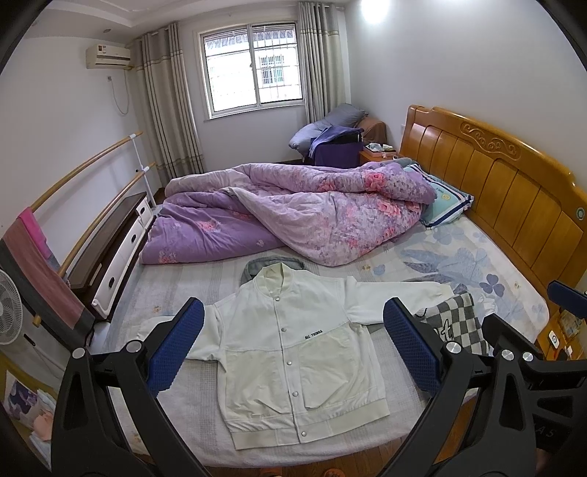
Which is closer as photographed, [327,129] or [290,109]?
[327,129]

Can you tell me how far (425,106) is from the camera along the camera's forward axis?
1419 mm

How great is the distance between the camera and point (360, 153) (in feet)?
7.306

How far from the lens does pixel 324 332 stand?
2.390 ft

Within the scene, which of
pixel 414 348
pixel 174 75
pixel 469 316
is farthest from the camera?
pixel 174 75

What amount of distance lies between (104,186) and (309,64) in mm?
3024

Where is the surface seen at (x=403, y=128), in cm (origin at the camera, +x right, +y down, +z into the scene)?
(111.0, -109.9, 186.2)

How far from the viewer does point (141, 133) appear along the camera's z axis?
88.44 inches

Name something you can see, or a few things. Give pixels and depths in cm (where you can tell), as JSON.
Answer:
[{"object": "white snap-button jacket", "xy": [294, 349], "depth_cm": 68.9}, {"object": "low cabinet", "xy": [114, 253], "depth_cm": 153.4}, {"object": "rumpled purple floral quilt", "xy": [294, 213], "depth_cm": 107.8}, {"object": "grey garment", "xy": [266, 261], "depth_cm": 100.3}, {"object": "wooden headboard", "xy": [514, 198]}]

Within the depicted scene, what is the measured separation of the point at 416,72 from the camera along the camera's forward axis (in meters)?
1.322

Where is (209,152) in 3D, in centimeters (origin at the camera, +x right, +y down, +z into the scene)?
(-127.1, -130.4, 309.3)

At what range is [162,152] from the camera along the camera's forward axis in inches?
110.71

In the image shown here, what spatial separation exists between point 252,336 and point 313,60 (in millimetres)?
3290

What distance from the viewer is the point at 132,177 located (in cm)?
232.4

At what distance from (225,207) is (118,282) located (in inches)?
51.06

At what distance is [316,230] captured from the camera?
1.045 m

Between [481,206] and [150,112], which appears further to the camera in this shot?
[150,112]

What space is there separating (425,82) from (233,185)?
1.781 meters
